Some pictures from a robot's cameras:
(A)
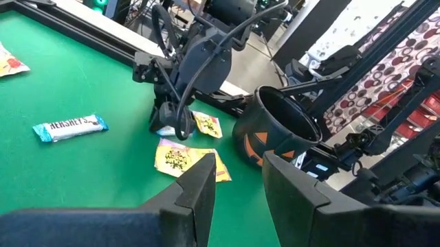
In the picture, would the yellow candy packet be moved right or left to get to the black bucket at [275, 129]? right
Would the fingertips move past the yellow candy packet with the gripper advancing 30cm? Yes
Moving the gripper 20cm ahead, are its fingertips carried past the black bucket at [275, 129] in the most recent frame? No
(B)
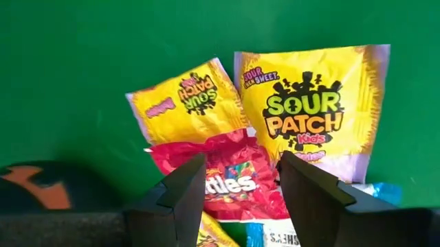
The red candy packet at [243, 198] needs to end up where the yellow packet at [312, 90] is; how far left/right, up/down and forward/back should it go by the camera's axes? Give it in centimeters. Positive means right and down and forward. [+3.2, -6.3, -2.9]
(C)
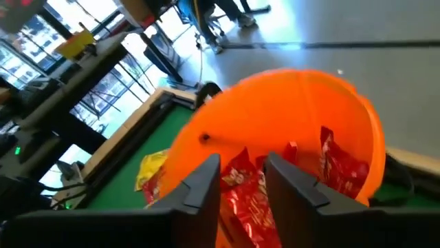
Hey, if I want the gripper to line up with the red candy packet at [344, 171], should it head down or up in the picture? down
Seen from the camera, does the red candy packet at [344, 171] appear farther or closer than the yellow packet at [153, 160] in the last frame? closer
